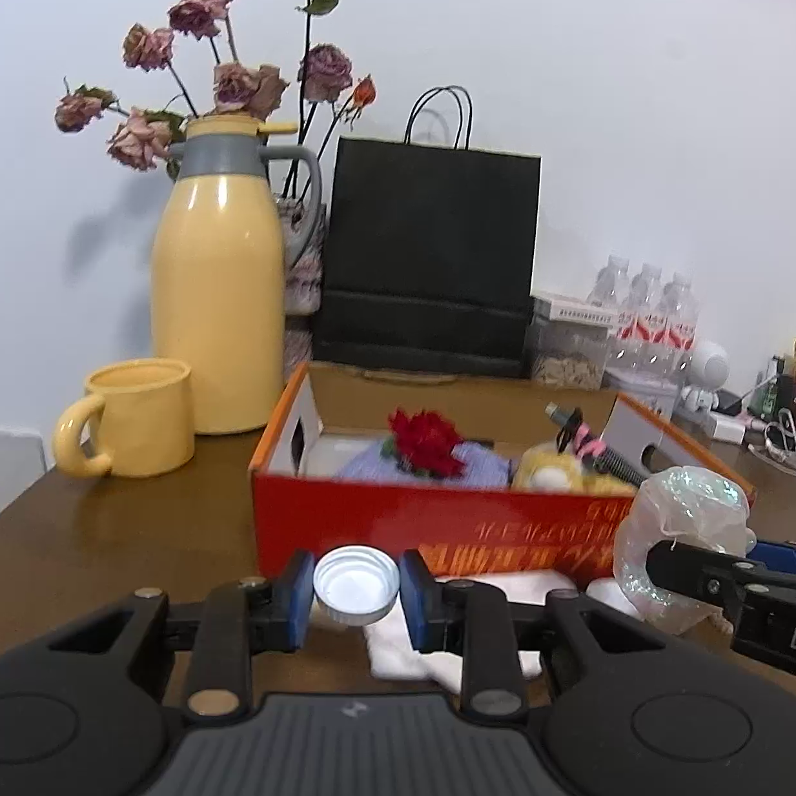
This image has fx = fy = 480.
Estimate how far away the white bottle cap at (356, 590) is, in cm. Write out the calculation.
Actual size ≈ 2.5 cm
Edge pixels: (356, 546), (356, 627)
Size in the image = 627 - 546 = 81 px
Depth = focal length · actual size / size in the image = 480 · 2.5 / 81 = 14.8 cm
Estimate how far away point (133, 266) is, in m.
0.666
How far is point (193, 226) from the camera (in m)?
0.387
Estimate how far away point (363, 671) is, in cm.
21.2
